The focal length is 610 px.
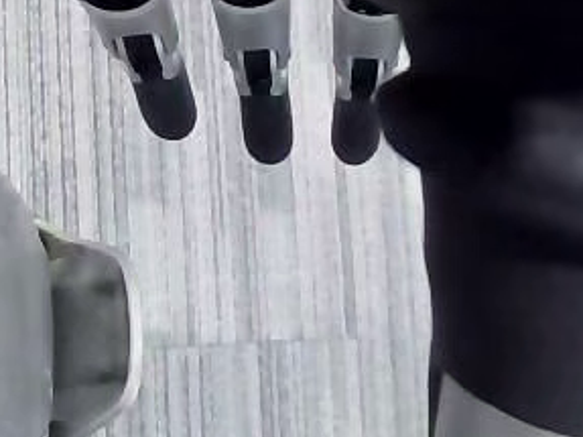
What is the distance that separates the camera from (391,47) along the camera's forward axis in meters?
0.133

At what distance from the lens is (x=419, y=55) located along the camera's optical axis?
6.3 cm

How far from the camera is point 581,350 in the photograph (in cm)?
5.9

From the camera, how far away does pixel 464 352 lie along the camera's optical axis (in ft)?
0.219

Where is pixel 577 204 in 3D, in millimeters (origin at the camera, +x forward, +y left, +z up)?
(54, -27, 1)

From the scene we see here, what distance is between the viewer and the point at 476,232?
0.061 metres

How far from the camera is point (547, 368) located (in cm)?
6.1

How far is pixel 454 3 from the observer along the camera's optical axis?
0.184 feet

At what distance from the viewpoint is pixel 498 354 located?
2.49 inches

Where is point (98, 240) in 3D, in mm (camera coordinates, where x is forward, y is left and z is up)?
(447, 131, -17)

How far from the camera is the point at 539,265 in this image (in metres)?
0.058
